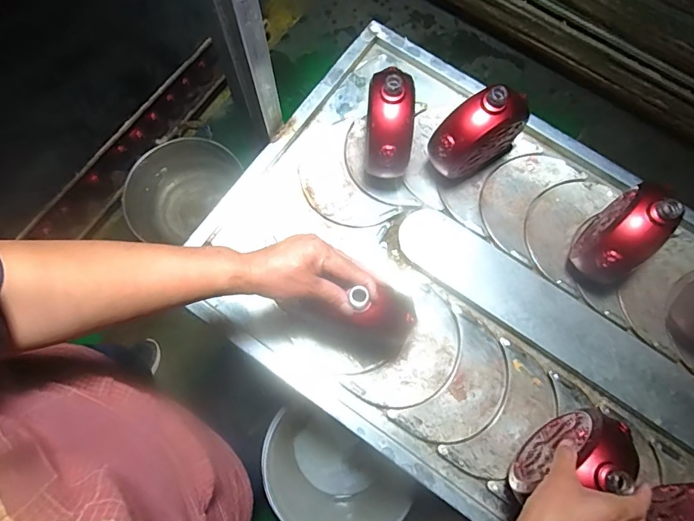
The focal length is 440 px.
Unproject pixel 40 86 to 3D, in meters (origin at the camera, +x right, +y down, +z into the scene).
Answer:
(-0.835, -0.473, 1.206)

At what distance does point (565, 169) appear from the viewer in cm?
67.0

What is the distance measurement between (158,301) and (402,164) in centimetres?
35.2

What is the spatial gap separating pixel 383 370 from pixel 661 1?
126.5cm

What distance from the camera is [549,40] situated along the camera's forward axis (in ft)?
4.581

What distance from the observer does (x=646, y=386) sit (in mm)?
579

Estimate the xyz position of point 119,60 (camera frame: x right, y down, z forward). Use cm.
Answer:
(-62.9, -55.2, 122.1)

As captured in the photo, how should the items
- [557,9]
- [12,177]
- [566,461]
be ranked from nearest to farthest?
[566,461], [12,177], [557,9]

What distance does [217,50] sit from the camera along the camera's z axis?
1262 mm

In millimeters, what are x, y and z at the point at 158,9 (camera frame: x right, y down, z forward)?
(-534, -713, 1256)

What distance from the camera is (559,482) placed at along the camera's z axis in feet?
1.393

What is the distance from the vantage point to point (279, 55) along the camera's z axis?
5.061ft

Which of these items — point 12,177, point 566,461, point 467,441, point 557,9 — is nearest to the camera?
point 566,461

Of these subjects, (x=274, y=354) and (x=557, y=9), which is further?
(x=557, y=9)

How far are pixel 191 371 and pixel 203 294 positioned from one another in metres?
0.921

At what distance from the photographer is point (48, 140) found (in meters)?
1.136

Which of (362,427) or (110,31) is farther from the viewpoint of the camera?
(110,31)

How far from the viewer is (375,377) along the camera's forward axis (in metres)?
0.591

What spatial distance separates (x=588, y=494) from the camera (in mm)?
415

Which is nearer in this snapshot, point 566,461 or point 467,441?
point 566,461

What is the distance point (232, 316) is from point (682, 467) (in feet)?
2.033

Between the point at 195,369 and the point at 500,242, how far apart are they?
0.942 meters

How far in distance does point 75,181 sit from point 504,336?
1.076m
